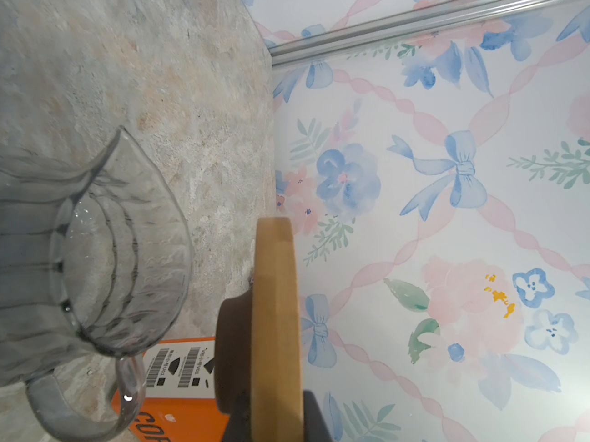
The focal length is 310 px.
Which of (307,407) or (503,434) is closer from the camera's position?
(307,407)

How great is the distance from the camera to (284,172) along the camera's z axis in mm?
702

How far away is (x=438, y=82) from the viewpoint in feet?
2.11

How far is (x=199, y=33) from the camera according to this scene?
37.5 centimetres

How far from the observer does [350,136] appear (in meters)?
0.67

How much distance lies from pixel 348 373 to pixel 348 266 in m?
0.20

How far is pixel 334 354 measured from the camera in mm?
635

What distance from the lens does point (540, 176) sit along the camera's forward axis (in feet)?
1.91

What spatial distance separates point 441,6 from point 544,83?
0.23 metres

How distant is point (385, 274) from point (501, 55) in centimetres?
45.3

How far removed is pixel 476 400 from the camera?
56.7 cm

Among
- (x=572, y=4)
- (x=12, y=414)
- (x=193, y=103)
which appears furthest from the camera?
(x=572, y=4)

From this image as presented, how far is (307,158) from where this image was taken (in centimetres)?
69.2

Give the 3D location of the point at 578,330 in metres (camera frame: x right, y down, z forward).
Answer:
(0.483, 0.176, 0.542)

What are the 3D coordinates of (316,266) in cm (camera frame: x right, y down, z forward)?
(4.4, 9.4, 66.3)

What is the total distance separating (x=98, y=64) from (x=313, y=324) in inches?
22.15

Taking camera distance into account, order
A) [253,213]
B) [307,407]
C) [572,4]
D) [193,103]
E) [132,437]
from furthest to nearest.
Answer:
1. [572,4]
2. [253,213]
3. [193,103]
4. [132,437]
5. [307,407]

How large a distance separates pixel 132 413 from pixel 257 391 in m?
0.10

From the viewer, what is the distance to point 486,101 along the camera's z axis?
24.30 inches

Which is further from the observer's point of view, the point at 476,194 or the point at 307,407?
the point at 476,194

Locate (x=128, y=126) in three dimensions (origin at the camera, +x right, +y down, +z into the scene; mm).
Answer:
(-141, -74, 253)

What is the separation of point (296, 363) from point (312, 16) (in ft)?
2.28
